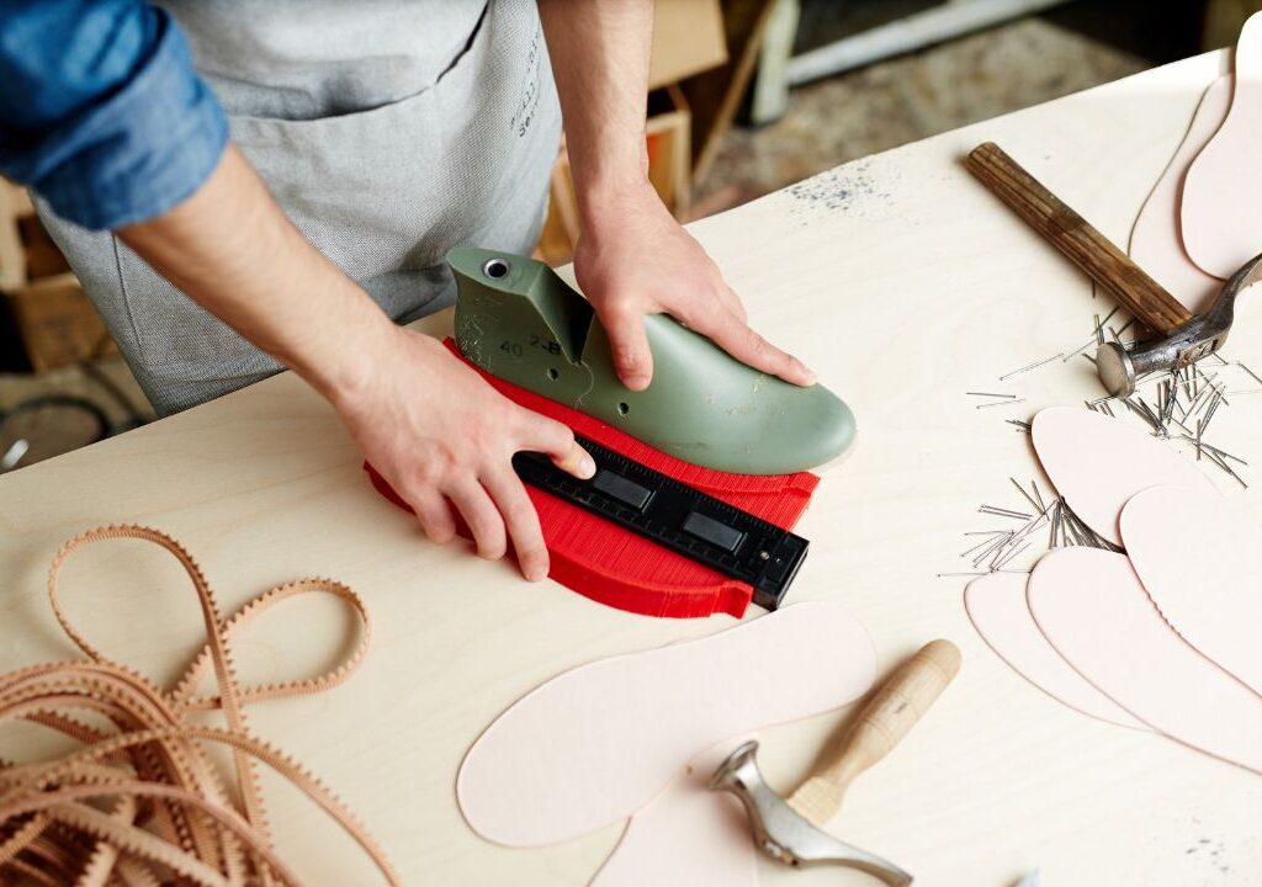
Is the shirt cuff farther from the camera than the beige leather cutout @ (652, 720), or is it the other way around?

The beige leather cutout.

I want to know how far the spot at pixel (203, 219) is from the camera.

0.759 m.

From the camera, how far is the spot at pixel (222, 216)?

0.766 m.

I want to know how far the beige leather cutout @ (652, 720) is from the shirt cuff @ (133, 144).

0.414 m.

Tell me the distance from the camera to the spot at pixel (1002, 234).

1.063 m.

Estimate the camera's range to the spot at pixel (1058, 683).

0.860 m.

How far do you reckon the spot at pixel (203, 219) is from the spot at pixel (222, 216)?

0.010 m.

